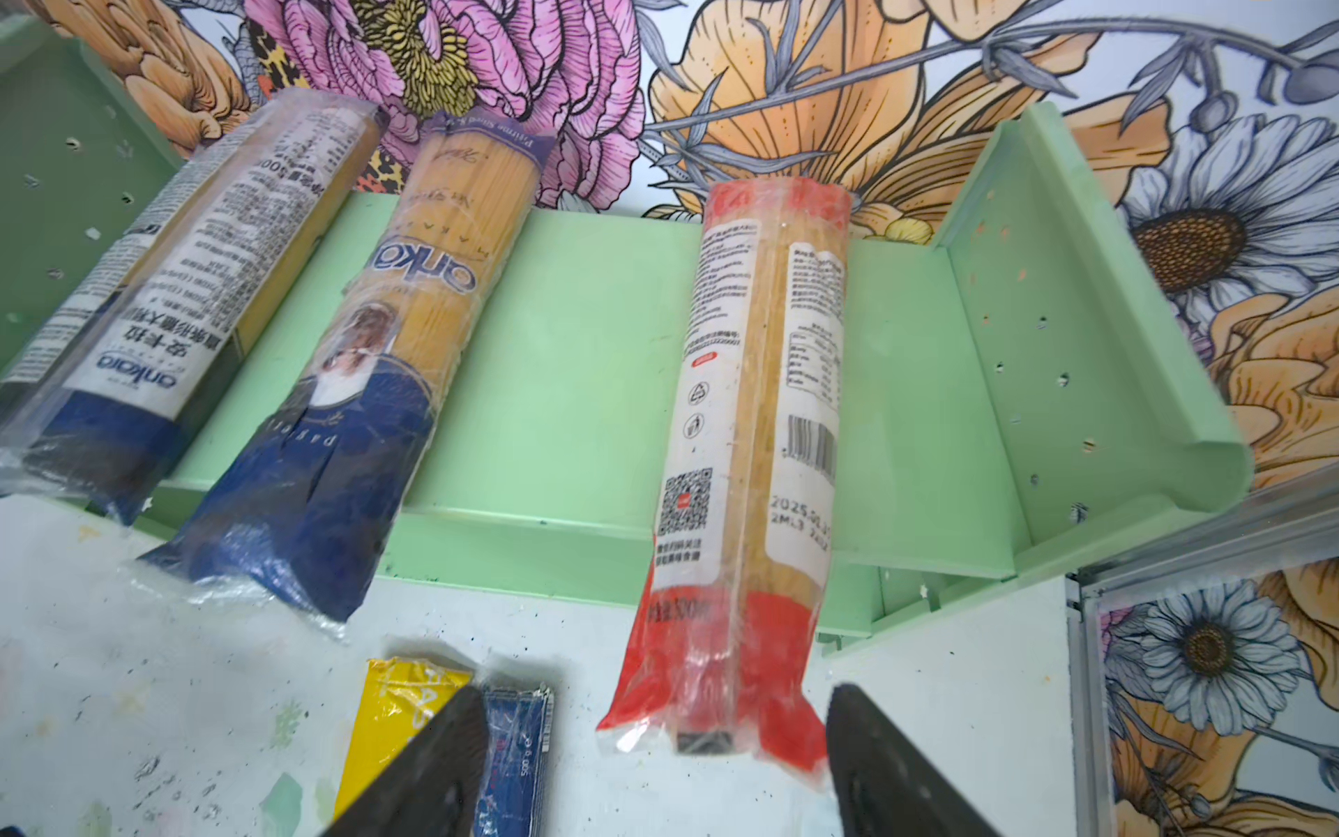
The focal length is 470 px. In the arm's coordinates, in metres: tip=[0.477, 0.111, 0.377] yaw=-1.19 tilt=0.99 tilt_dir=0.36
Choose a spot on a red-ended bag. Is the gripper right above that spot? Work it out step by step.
Red-ended bag: pixel (754, 406)
Going straight down, the gripper lands at: (645, 720)
Gap right in the image ≈ 0.042 m
Gap up in the image ≈ 0.100 m
Image right, in the arm's axes = (cos(yaw), sin(yaw)) = (cos(-1.19), sin(-1.19)) = (0.372, -0.928)
Image up, in the arm's axes = (-sin(yaw), cos(yaw)) = (0.928, 0.372)
Move = gap right * image right + gap up * image up = 0.042 * (0.372, -0.928) + 0.100 * (0.928, 0.372) = (0.108, -0.002) m
New position = tip + move = (0.477, 0.111) + (0.108, -0.002) = (0.585, 0.109) m
Length of the move = sqrt(0.108^2 + (-0.002)^2) = 0.108 m
Lined up (within 0.02 m)? 0.108 >= 0.02, so no
